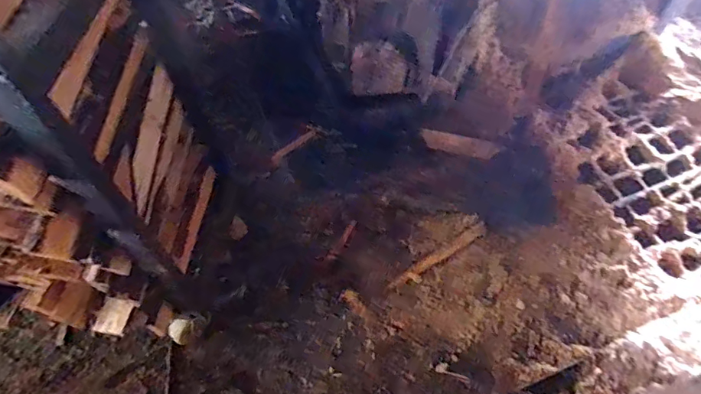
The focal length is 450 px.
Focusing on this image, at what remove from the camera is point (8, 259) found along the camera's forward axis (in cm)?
97.0

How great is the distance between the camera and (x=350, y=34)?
1323 mm

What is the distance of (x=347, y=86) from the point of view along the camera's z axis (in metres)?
1.459

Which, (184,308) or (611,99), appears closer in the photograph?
(184,308)

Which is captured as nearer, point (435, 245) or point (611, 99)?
point (435, 245)

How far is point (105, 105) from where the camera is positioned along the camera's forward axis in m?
0.779

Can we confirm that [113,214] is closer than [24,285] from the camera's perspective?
Yes

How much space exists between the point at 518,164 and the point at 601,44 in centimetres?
66.2

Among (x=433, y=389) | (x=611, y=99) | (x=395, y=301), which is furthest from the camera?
(x=611, y=99)

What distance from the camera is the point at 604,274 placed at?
134.4 centimetres

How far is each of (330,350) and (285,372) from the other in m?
0.128

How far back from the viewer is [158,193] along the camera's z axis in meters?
0.978

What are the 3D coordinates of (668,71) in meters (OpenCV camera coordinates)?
(1.281, -0.506, 1.729)

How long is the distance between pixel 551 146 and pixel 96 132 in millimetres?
1389

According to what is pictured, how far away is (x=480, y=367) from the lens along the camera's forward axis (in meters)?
1.228

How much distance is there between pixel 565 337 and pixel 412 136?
0.788 metres

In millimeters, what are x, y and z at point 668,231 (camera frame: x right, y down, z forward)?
(1063, 115, 1433)

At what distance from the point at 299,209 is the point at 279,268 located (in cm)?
19.3

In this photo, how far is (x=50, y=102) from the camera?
2.030ft

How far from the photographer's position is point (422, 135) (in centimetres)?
151.4

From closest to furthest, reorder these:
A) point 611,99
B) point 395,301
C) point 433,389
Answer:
point 433,389, point 395,301, point 611,99

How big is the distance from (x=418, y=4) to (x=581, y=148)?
32.34 inches

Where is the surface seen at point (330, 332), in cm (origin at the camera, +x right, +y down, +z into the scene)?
(-5.2, 37.7, 126.5)
